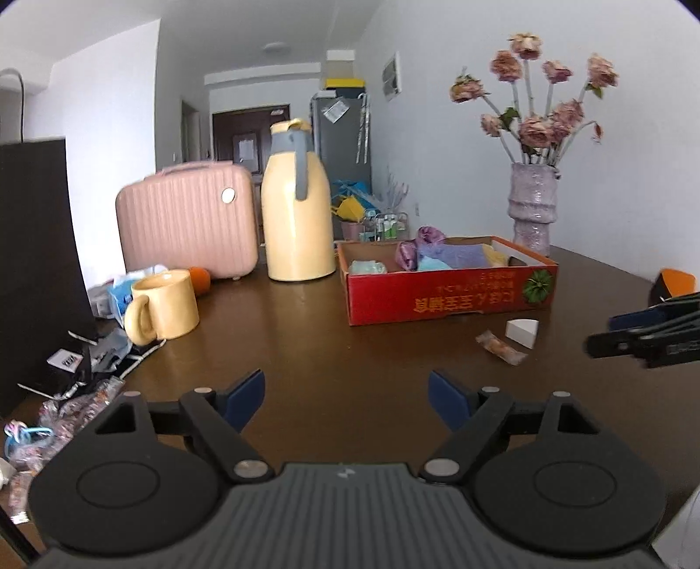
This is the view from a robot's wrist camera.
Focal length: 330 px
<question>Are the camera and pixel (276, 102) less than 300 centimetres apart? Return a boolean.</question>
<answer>False</answer>
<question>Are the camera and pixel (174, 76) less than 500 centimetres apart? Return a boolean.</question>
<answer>True</answer>
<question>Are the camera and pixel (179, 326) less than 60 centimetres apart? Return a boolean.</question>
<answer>True</answer>
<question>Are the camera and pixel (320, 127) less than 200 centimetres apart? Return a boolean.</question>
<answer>False</answer>
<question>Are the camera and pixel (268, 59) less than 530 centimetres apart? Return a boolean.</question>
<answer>True</answer>
